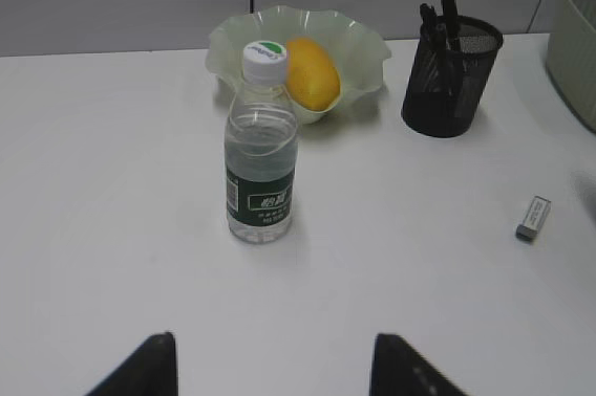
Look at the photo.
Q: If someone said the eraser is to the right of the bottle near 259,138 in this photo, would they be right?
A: yes
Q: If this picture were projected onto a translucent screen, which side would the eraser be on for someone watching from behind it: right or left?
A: left
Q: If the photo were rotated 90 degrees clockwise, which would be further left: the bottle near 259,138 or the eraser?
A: the eraser
